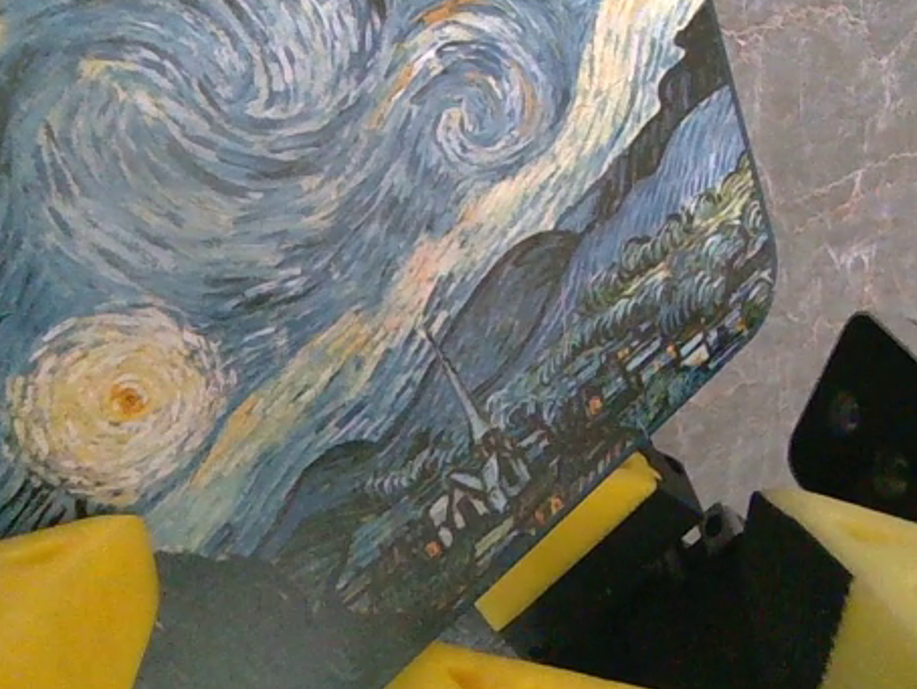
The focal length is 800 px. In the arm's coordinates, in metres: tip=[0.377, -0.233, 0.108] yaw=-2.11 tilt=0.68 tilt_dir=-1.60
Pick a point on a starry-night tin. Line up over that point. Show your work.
Starry-night tin: at (243, 116)
Going straight down, the gripper lands at: (359, 472)
Error right in the image ~ -0.014 m
Error up in the image ~ 0.049 m
Image right, in the arm's axes = (cos(yaw), sin(yaw)) = (cos(-2.11), sin(-2.11)) = (-0.513, -0.858)
Image up, in the arm's axes = (-sin(yaw), cos(yaw)) = (0.858, -0.513)
Move = error right * image right + error up * image up = -0.014 * (-0.513, -0.858) + 0.049 * (0.858, -0.513) = (0.049, -0.013) m
Target = tip + move = (0.377, -0.233) + (0.049, -0.013) = (0.426, -0.246) m
Length of the move = sqrt(0.049**2 + (-0.013)**2) = 0.051 m
Lined up to begin with (within 0.02 m)? 0.051 >= 0.02, so no
